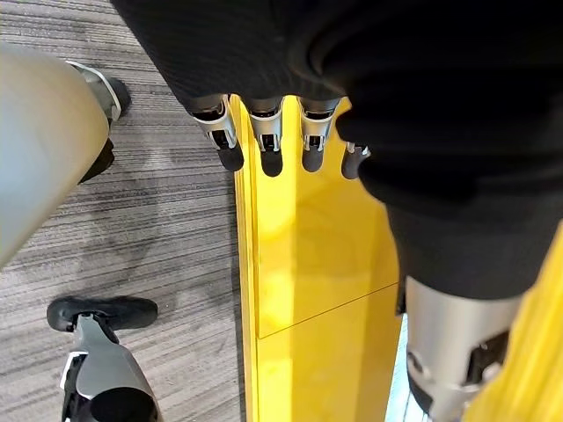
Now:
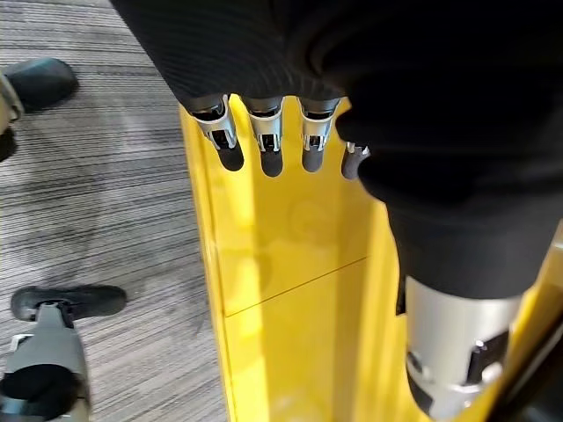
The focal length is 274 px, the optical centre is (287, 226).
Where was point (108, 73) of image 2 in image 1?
[159, 93]
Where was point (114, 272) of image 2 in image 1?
[148, 285]
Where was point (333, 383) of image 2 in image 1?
[356, 410]
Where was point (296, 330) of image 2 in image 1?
[324, 353]
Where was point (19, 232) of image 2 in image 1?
[62, 242]
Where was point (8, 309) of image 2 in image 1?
[44, 318]
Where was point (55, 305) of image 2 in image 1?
[92, 317]
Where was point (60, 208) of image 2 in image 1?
[103, 221]
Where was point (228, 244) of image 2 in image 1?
[268, 265]
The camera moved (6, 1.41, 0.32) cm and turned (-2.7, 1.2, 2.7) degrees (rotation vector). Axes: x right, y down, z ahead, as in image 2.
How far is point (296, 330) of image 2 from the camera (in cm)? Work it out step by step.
In image 1: (324, 353)
Lens distortion: small
Corrected for the turn = (324, 353) rotated by (2.7, -1.2, -2.7) degrees = (323, 336)
Parallax in x = 323 - 296 = 27 px
Pixels from centre = 323 - 287 = 36 px
Depth = (focal length * move right - pixels from centre * move ahead) / parallax = (274 * 6 - 36 * 0.32) / 27 = (1644 - 11.52) / 27 = 1632.48 / 27 = 60.5 cm
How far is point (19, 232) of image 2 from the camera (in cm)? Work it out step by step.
In image 1: (62, 242)
Lens distortion: small
Corrected for the turn = (62, 242) rotated by (2.7, -1.2, -2.7) degrees = (54, 240)
Parallax in x = 54 - 19 = 35 px
Pixels from centre = 54 - 287 = -233 px
Depth = (focal length * move right - pixels from centre * move ahead) / parallax = (274 * 6 - (-233) * 0.32) / 35 = (1644 - (-74.56)) / 35 = 1718.56 / 35 = 49.1 cm
